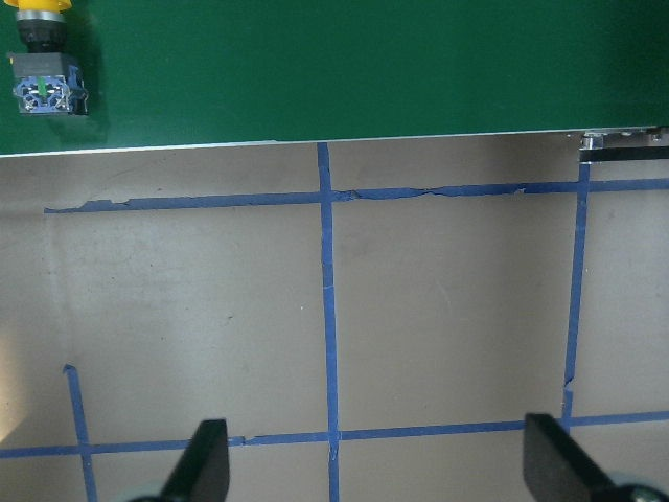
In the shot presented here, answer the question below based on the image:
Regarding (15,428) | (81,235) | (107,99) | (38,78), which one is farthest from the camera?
(15,428)

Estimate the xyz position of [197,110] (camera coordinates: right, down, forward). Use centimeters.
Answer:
(-10.0, -10.1, 34.9)

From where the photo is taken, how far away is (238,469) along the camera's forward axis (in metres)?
0.488

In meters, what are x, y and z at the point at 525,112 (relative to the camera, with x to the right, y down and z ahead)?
(0.139, -0.102, 0.358)

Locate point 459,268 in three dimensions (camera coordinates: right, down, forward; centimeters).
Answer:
(11.5, 1.6, 45.6)

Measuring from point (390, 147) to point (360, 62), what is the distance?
99mm

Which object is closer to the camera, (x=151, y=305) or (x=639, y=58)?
(x=639, y=58)

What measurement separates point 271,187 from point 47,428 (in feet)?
1.056

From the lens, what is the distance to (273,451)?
0.486 meters

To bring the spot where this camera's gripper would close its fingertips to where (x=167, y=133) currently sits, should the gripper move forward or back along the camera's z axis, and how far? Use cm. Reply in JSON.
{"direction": "forward", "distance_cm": 19.1}

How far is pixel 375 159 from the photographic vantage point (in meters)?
0.432

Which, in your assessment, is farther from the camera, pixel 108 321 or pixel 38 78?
pixel 108 321

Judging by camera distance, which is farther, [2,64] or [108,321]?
[108,321]

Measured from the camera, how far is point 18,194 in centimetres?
42.4

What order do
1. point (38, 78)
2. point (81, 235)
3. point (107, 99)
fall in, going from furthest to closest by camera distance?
point (81, 235) > point (107, 99) > point (38, 78)

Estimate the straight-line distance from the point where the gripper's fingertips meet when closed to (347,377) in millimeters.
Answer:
320

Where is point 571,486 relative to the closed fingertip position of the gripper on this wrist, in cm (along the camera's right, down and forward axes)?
(4.4, -0.2, -4.5)

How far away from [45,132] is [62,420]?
0.930 ft

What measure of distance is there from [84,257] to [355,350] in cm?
26.4

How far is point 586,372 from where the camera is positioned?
484 millimetres

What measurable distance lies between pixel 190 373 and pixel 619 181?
1.441 ft

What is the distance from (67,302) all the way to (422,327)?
1.088ft

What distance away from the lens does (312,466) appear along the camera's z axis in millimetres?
491

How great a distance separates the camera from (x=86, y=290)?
44.5cm

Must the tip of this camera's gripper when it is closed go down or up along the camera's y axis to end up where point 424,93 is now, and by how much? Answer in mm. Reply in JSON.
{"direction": "up", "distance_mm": 172}

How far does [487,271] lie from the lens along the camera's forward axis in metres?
0.458

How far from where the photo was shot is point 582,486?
11.0 cm
